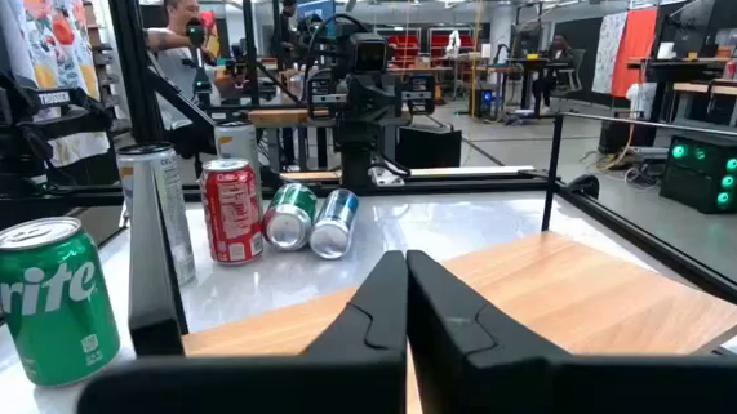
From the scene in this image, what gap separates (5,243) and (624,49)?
5.319 m

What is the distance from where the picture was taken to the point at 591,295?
35.7 centimetres

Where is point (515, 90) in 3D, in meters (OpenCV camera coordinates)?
(1.780, -1.407, 5.057)

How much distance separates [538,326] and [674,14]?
16.700ft

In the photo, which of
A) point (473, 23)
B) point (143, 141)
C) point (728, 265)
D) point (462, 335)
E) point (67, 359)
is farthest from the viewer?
point (473, 23)

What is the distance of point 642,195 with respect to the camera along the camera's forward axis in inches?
138.88

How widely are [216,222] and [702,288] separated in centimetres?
55.1

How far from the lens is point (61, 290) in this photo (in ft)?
0.998

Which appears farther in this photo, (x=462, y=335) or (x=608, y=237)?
(x=608, y=237)

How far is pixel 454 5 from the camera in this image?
4.720m

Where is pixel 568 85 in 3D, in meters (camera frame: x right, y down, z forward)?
(2.291, -1.391, 4.781)

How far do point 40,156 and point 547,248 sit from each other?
2.721 feet

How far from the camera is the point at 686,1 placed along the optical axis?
404.7cm

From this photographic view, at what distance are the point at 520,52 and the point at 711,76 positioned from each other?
1.983 m

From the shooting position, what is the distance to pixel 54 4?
8.617 feet

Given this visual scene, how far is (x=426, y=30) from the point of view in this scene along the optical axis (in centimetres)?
478.0

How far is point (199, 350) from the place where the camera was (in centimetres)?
29.0

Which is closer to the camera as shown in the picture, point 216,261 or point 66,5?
point 216,261

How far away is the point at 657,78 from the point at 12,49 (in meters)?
4.784

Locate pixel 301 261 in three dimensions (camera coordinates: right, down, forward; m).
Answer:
(-0.085, 0.069, 0.532)

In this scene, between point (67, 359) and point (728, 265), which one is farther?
point (728, 265)

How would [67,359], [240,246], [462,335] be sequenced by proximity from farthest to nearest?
1. [240,246]
2. [67,359]
3. [462,335]

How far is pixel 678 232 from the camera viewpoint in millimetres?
2813
